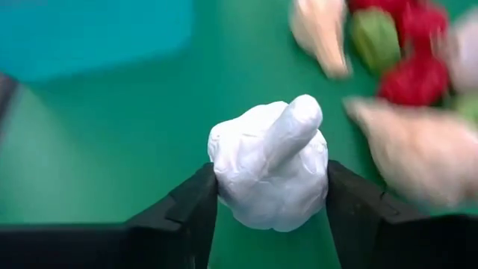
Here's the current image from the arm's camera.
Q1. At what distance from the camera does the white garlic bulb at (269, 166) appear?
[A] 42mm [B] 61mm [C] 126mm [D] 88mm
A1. [D]

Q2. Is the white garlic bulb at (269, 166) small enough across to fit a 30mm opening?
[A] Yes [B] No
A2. [B]

